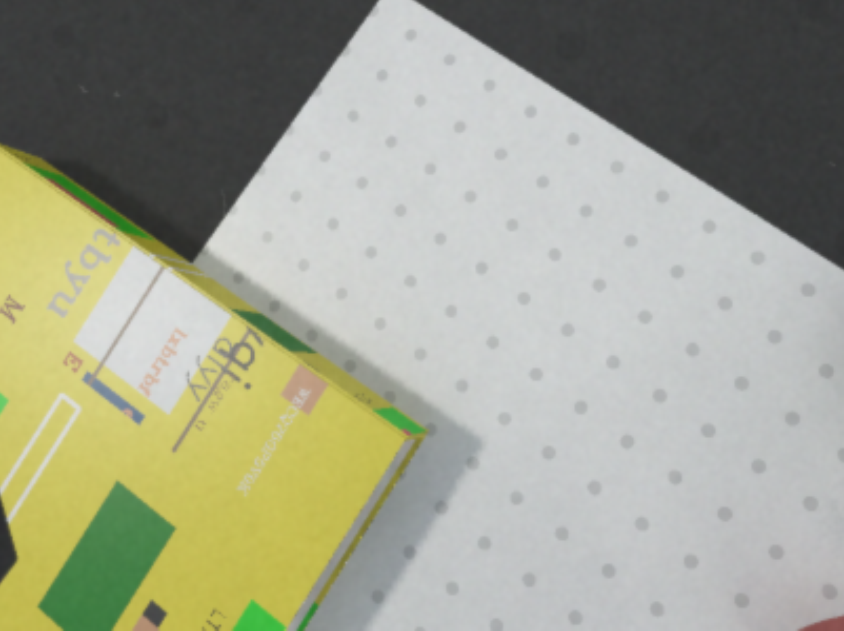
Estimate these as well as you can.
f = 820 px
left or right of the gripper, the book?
left
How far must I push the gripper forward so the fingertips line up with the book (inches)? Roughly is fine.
6
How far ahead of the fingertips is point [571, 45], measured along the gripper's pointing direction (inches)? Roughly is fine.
8
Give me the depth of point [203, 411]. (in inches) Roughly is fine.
10
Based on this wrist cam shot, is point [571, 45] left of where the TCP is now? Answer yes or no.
no
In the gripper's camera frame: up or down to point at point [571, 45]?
up
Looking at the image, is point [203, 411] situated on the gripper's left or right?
left
